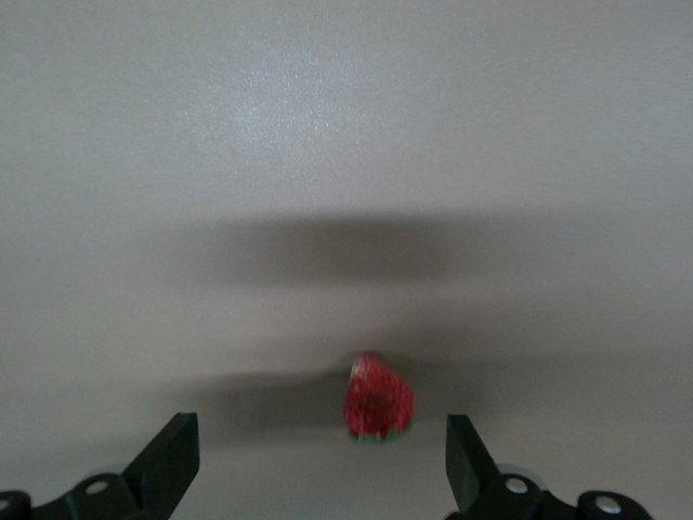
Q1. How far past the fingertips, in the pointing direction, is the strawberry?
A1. 0.5 inches

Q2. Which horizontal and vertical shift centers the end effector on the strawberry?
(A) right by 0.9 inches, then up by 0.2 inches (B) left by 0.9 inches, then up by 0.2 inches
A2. (A)

